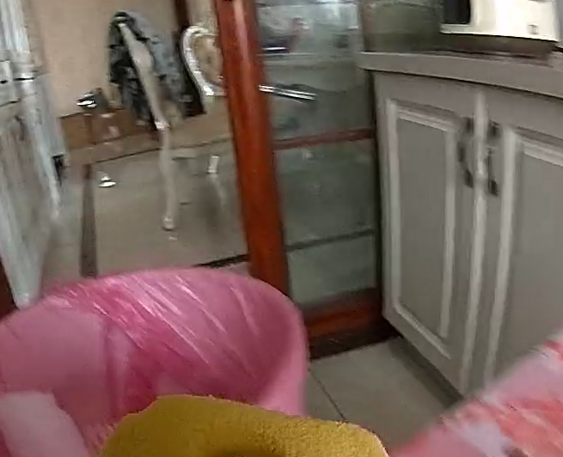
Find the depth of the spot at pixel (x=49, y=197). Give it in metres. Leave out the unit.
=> 2.94
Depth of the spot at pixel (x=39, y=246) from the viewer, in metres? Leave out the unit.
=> 2.25
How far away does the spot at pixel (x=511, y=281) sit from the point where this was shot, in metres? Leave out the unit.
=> 0.88
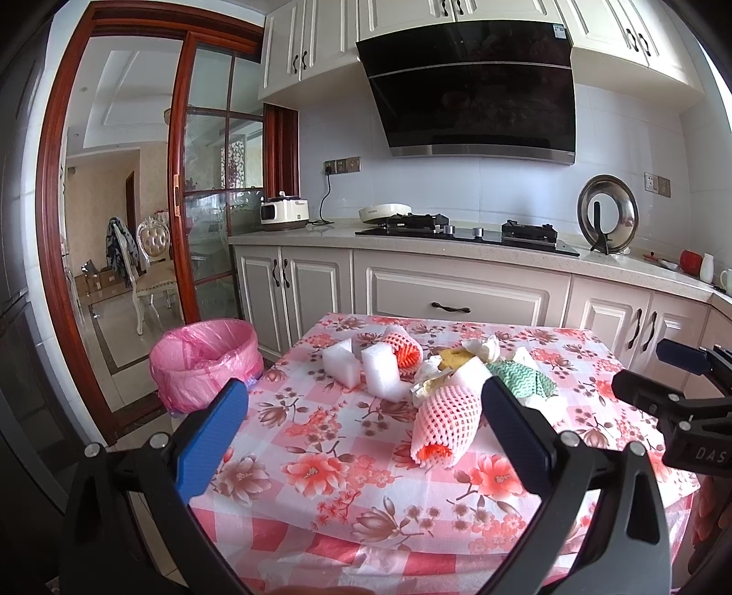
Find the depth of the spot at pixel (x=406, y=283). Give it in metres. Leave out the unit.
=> 0.94
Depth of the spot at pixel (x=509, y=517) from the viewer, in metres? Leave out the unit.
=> 0.22
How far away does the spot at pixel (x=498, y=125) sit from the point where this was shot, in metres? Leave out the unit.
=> 0.93
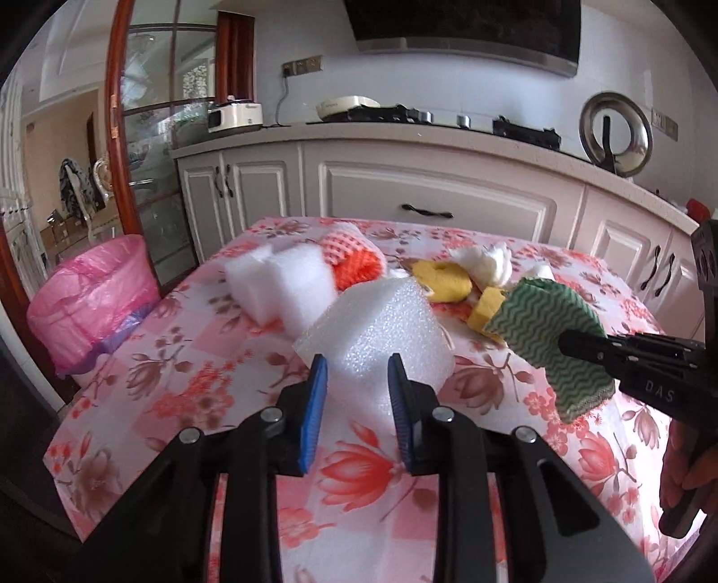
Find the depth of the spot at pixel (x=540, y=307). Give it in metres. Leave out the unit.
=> 0.16
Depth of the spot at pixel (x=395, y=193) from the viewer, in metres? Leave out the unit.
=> 0.66
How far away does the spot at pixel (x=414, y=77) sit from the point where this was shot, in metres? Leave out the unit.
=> 0.89
